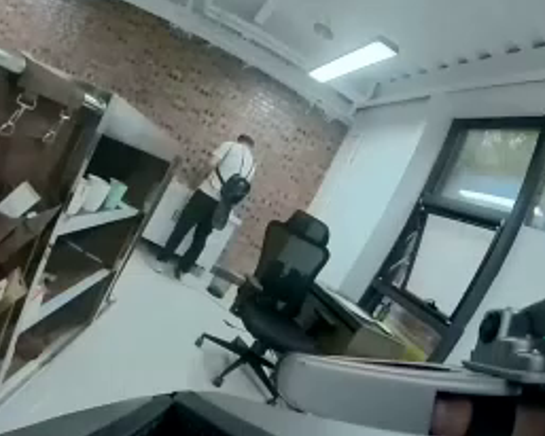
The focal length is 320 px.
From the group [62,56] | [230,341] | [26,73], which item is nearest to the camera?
[26,73]

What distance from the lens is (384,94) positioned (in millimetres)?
3583

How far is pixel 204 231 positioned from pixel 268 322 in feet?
4.296

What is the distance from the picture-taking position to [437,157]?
304.5 cm

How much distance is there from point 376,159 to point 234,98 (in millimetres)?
1633

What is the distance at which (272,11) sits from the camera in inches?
112.70

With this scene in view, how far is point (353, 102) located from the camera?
12.910ft

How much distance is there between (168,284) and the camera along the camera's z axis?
2.574 metres

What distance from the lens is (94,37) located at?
114.31 inches

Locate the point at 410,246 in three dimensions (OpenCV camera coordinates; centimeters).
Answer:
(127.8, 25.5, 306.3)

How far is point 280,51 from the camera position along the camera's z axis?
3387mm

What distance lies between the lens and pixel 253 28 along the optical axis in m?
3.202

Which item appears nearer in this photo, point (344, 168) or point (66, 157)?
point (66, 157)

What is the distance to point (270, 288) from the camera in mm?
2174

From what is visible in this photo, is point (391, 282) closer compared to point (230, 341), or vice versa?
point (230, 341)

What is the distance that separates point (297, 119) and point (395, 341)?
2.688 m

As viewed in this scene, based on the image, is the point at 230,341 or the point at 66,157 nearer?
the point at 66,157

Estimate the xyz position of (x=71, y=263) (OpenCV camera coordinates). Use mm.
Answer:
(-733, 176, 1017)

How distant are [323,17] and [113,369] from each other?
3160 millimetres

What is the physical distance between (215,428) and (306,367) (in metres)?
0.065

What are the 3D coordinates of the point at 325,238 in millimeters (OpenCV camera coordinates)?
(376, 141, 2361)

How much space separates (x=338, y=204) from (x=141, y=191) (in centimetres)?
273.3

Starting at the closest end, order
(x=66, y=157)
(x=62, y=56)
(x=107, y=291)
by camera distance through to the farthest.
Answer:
(x=66, y=157) → (x=107, y=291) → (x=62, y=56)
